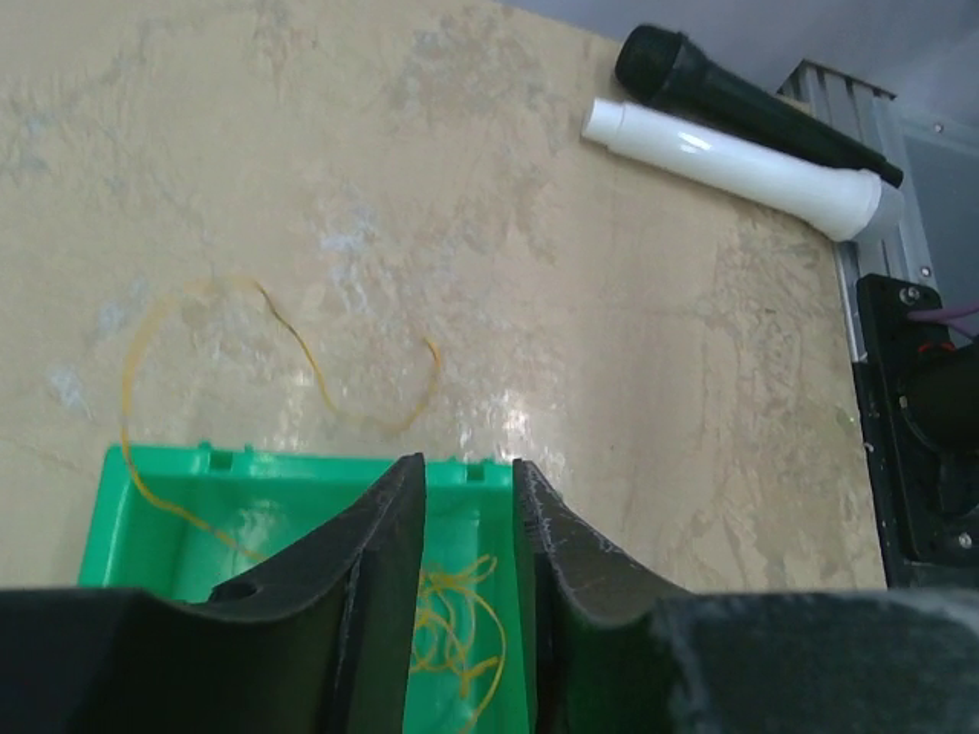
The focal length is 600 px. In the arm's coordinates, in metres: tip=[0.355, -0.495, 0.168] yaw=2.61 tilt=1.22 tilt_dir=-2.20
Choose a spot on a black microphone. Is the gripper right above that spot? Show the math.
Black microphone: at (667, 75)
Where the gripper would land: (397, 534)
Error right in the image ≈ 0.159 m
Error up in the image ≈ 0.299 m
Image right, in the arm's axes = (cos(yaw), sin(yaw)) = (cos(2.61), sin(2.61)) = (-0.862, 0.507)
Image up, in the arm's axes = (-sin(yaw), cos(yaw)) = (-0.507, -0.862)
Move = error right * image right + error up * image up = 0.159 * (-0.862, 0.507) + 0.299 * (-0.507, -0.862) = (-0.289, -0.177) m
Goal = tip + move = (0.355, -0.495) + (-0.289, -0.177) = (0.066, -0.672) m
Distance to move = sqrt((-0.289)^2 + (-0.177)^2) = 0.339 m
Lined up (within 0.02 m)? 0.339 >= 0.02, so no
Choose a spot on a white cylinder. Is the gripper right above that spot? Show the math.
White cylinder: at (848, 205)
Where the gripper would land: (397, 534)
Error right in the image ≈ 0.290 m
Error up in the image ≈ 0.221 m
Image right, in the arm's axes = (cos(yaw), sin(yaw)) = (cos(2.61), sin(2.61)) = (-0.862, 0.507)
Image up, in the arm's axes = (-sin(yaw), cos(yaw)) = (-0.507, -0.862)
Move = error right * image right + error up * image up = 0.290 * (-0.862, 0.507) + 0.221 * (-0.507, -0.862) = (-0.362, -0.043) m
Goal = tip + move = (0.355, -0.495) + (-0.362, -0.043) = (-0.007, -0.538) m
Distance to move = sqrt((-0.362)^2 + (-0.043)^2) = 0.365 m
Lined up (within 0.02 m)? 0.365 >= 0.02, so no
